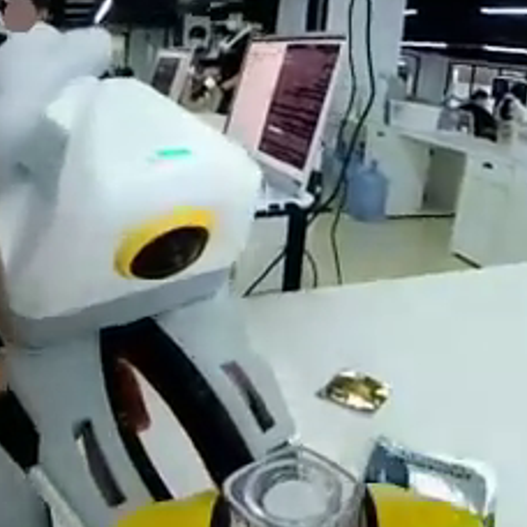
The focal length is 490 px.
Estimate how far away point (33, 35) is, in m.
0.099
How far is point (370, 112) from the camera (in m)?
3.860
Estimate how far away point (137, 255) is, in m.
0.114
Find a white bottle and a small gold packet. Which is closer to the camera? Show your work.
White bottle: pixel (294, 505), depth ≈ 10.8 cm
Small gold packet: pixel (352, 389), depth ≈ 49.5 cm
Comparison: 10.8 < 49.5
Closer: white bottle
